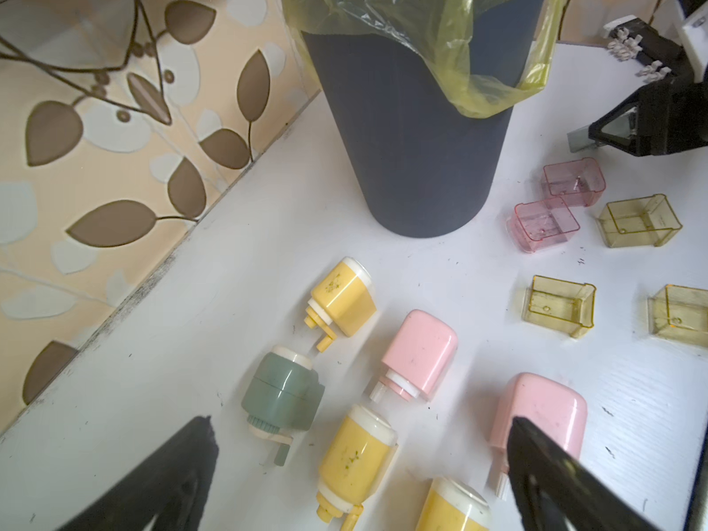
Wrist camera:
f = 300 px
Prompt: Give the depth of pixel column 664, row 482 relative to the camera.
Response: Depth: 24.8 centimeters.

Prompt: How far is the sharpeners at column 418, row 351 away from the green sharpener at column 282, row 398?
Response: About 13.7 centimeters, straight-line.

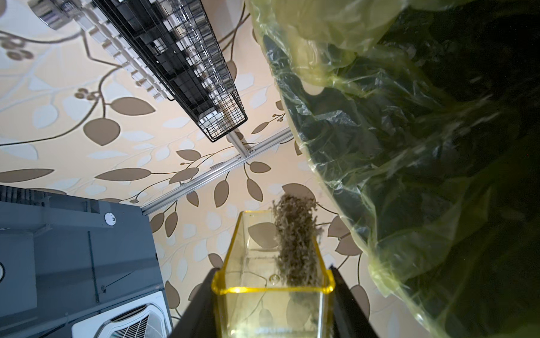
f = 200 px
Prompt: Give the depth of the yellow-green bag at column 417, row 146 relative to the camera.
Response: Depth: 14.4 centimeters.

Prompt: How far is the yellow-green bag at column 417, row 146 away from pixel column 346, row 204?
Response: About 6.4 centimeters, straight-line.

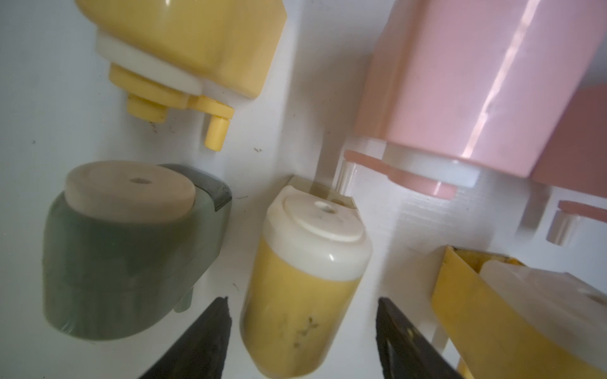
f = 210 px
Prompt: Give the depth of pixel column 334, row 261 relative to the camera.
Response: Depth: 7.2 centimeters.

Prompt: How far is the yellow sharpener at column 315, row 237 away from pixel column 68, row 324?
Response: About 11.2 centimeters, straight-line.

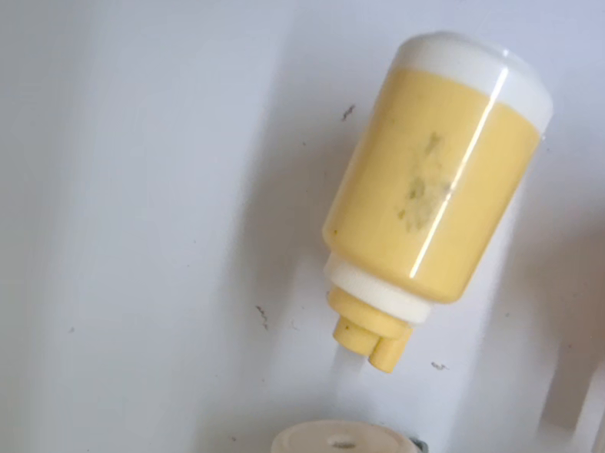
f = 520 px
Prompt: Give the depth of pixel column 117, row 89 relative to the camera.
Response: Depth: 25.1 centimeters.

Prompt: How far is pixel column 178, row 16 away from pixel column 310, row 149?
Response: About 8.5 centimeters, straight-line.

